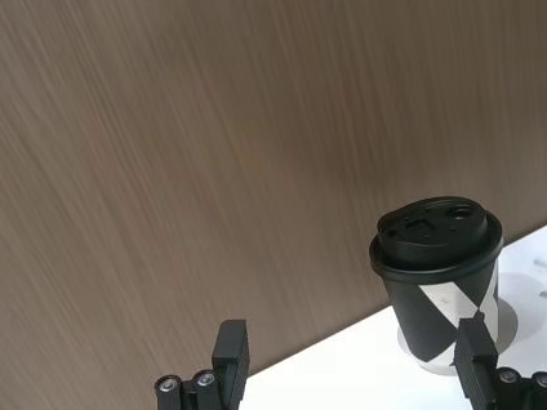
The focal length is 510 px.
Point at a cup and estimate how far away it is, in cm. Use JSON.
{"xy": [434, 248], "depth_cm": 30.9}
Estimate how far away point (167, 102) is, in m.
0.33
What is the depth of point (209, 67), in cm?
33.4
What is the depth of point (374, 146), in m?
0.40
